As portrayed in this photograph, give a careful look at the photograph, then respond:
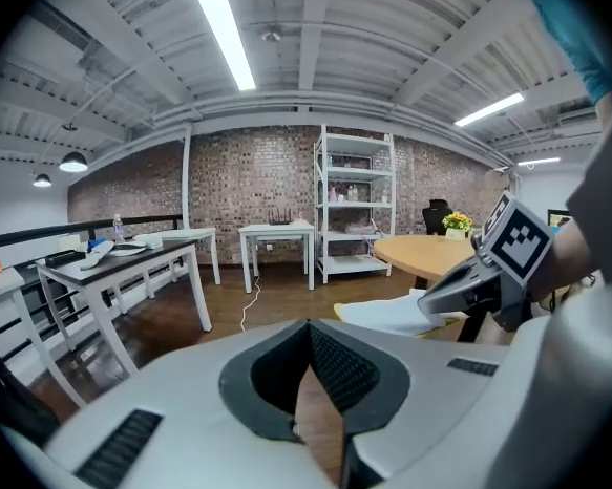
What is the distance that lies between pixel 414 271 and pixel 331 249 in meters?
2.19

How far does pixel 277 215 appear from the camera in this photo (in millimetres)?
2448

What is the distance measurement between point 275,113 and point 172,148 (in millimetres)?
1938

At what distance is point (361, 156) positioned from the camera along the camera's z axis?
234.1cm

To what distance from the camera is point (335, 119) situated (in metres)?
2.19

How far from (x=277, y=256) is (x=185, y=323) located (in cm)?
164.1

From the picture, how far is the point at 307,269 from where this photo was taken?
7.532 ft

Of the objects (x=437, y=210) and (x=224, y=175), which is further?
(x=224, y=175)

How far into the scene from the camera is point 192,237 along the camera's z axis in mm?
1351

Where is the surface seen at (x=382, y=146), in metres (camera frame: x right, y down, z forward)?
(1.057, -1.344, 1.849)

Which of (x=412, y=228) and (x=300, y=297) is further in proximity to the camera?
(x=412, y=228)

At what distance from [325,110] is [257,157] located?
4.624 feet

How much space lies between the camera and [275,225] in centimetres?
195.8

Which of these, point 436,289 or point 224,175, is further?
point 224,175

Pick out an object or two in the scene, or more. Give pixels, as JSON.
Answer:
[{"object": "slipper", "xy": [391, 312]}]

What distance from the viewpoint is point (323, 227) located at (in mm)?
1883

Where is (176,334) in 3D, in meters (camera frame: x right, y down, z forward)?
(-1.044, 0.740, 0.987)

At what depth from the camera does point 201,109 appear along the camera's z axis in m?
1.66
